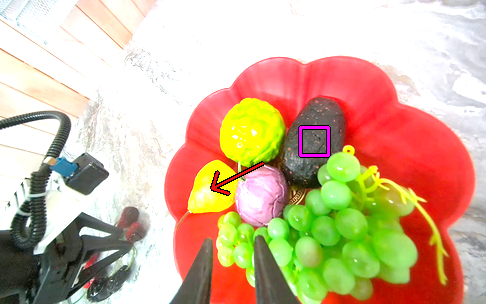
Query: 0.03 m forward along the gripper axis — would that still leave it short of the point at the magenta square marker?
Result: Yes
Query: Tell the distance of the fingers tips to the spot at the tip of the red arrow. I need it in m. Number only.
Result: 0.085
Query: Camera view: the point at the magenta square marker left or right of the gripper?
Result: right
